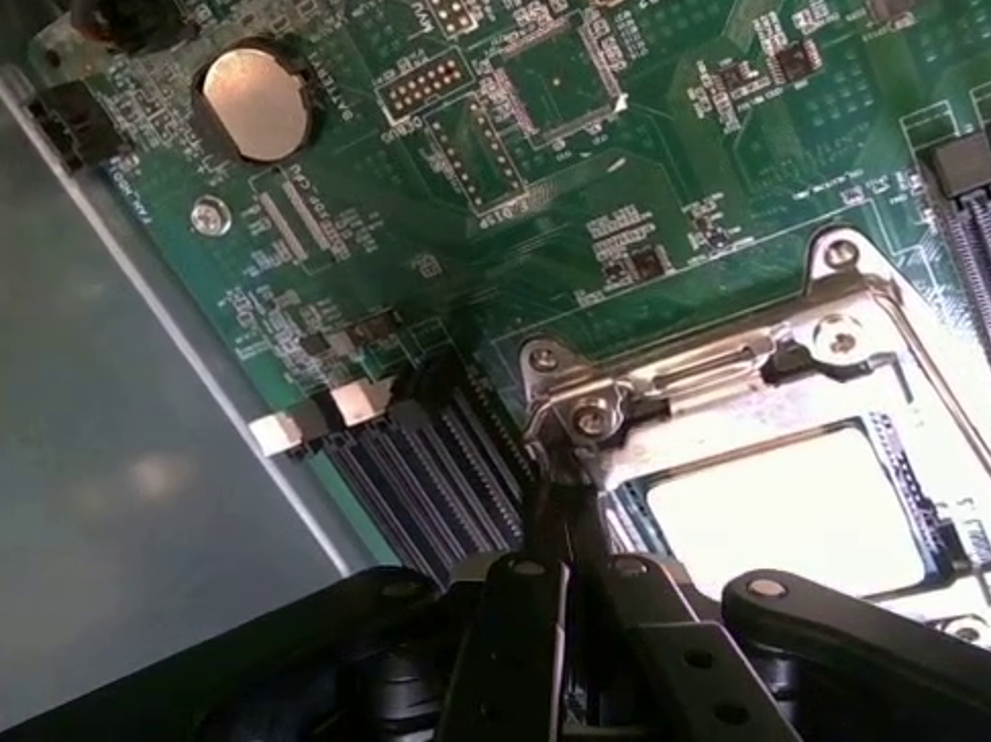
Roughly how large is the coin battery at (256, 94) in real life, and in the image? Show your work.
Actual size: about 2.0 cm
Edges: (226, 52), (297, 150)
Apparent size = sqrt((297 - 226)^2 + (150 - 52)^2) = 121 px
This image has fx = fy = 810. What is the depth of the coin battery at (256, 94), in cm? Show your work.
Depth = focal length * actual size / apparent size = 810 * 2.0 / 121 = 13.4 cm
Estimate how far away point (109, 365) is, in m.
0.147
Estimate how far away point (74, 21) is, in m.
0.114
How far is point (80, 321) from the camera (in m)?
0.145
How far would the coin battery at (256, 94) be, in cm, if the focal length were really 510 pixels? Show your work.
Depth = focal length * actual size / apparent size = 510 * 2.0 / 121 = 8.4 cm
